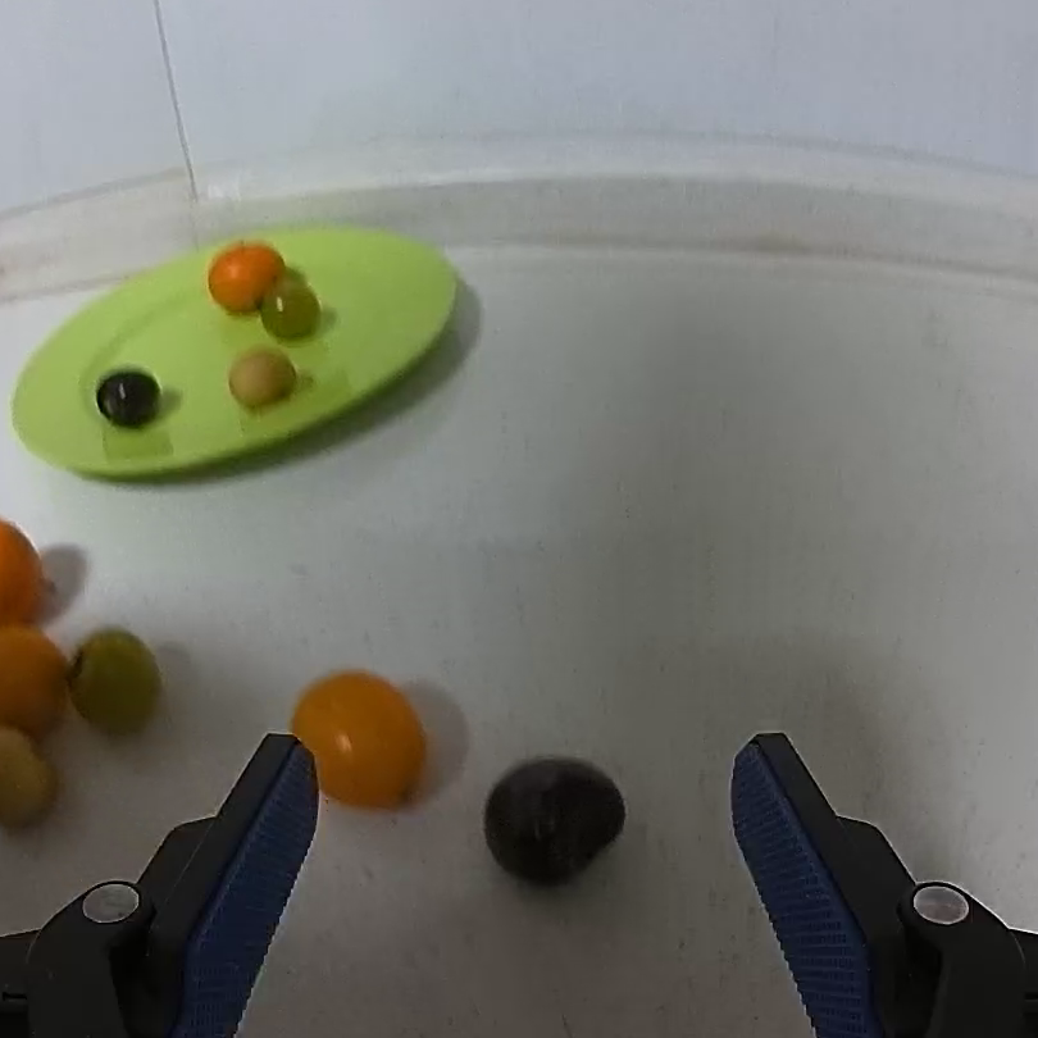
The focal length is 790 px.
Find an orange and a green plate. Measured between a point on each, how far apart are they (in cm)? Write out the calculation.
Orange: pixel (360, 738), depth ≈ 17.3 cm
Green plate: pixel (386, 345), depth ≈ 32.7 cm
Offset in the image plane ≈ 12.9 cm
Depth offset = 32.7 − 17.3 = 15.4 cm
Total distance = √(offset in the image plane² + depth offset²) = √(12.9² + 15.4²) = 20.1 cm
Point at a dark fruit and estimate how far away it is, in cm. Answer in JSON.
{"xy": [555, 819], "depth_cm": 15.7}
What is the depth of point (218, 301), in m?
0.374
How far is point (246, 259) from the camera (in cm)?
36.5
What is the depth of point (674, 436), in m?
0.292
